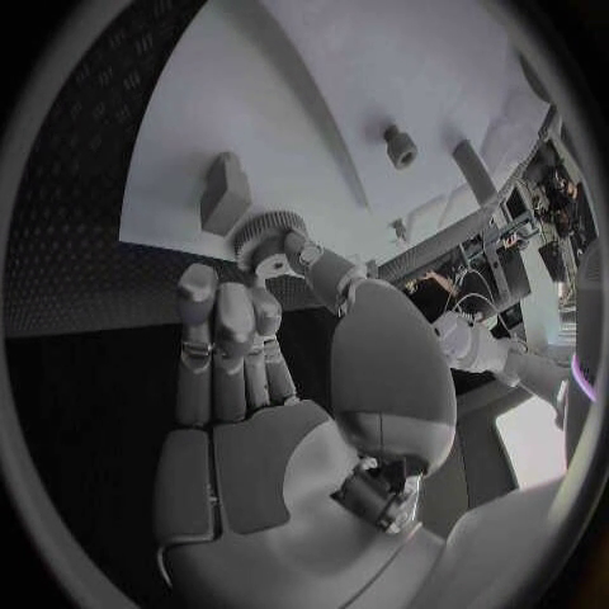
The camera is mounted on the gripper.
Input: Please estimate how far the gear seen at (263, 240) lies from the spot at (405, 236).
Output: It's about 16.9 cm.
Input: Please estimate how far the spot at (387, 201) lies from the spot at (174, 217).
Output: It's about 15.2 cm.
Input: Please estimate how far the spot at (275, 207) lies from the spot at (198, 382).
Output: It's about 9.6 cm.
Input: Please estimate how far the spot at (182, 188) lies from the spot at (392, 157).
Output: It's about 10.2 cm.
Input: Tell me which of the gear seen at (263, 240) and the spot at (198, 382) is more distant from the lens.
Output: The gear seen at (263, 240) is the more distant one.
